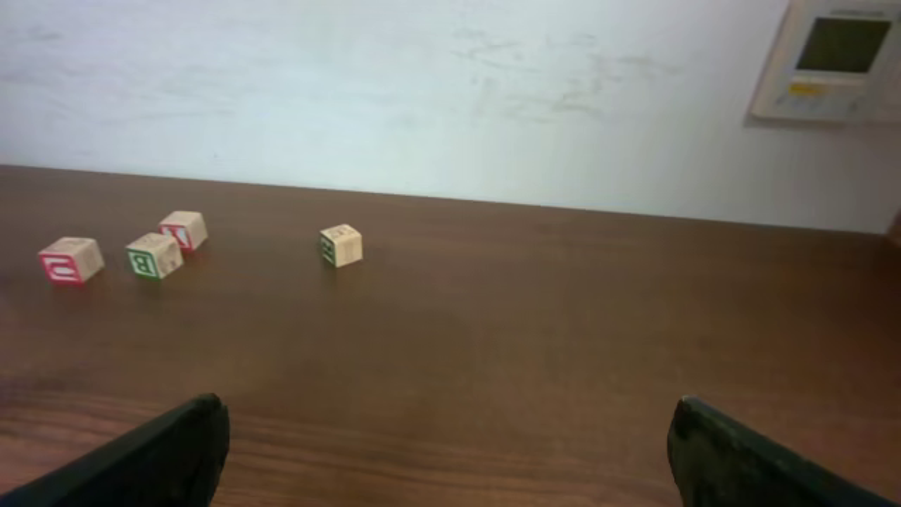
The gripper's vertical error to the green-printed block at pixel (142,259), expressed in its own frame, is 10.9 cm down.
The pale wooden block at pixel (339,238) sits 37.8 cm from the gripper's fingertips.
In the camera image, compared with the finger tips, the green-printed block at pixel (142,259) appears higher.
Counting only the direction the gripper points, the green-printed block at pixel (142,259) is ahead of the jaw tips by 30.3 cm.
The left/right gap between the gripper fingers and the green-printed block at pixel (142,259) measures 28.2 cm to the left.
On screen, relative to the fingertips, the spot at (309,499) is lower.
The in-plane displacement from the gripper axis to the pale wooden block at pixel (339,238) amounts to 10.8 cm to the left and 10.6 cm down.
